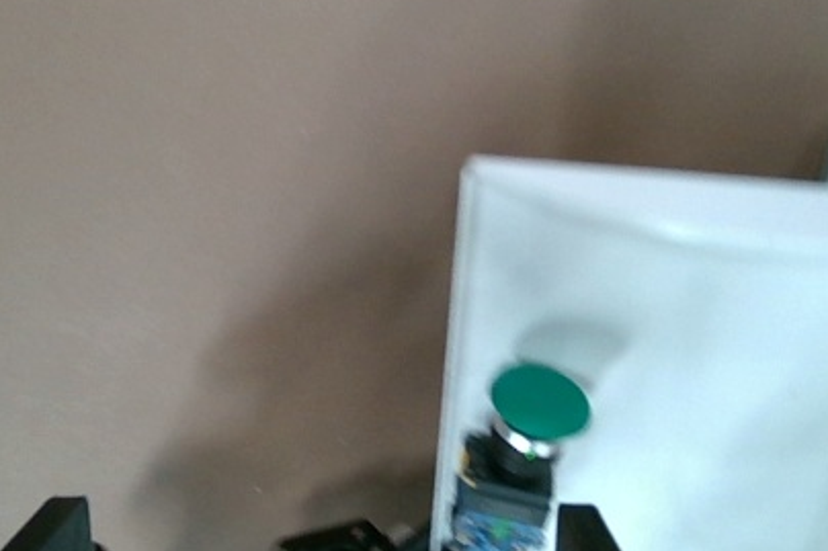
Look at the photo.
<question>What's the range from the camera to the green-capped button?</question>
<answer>About 11.4 inches from the camera.</answer>
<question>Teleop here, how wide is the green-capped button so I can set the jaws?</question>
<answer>Around 1.4 inches across.</answer>
